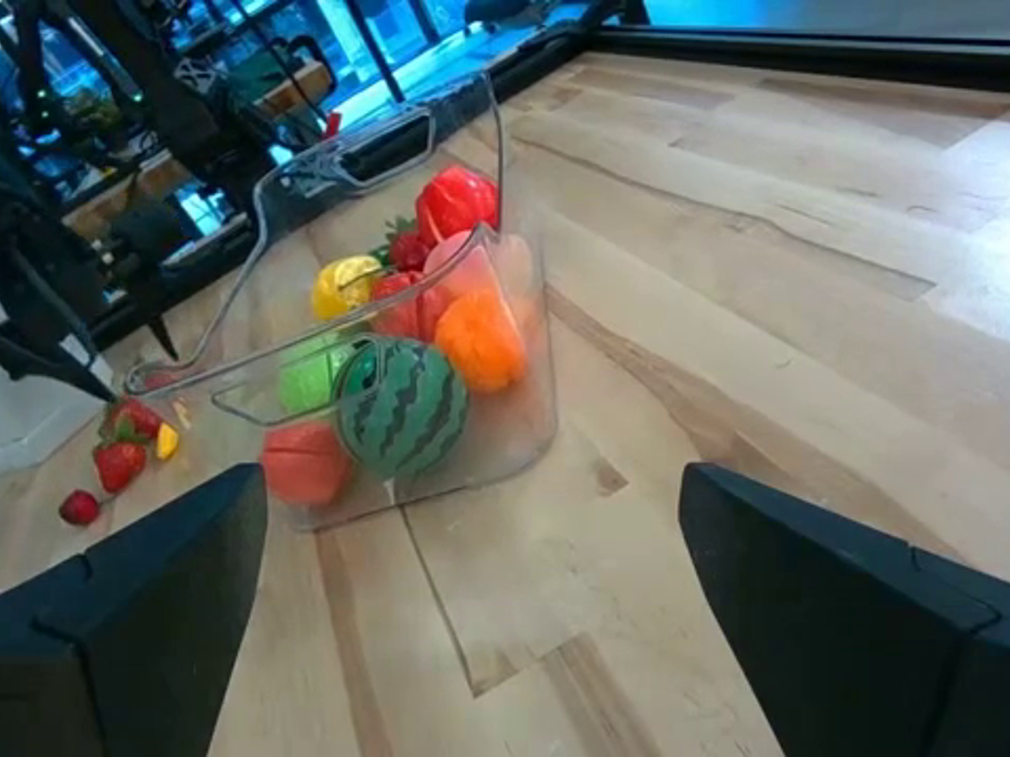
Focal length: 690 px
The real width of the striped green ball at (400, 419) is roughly 0.06 metres.
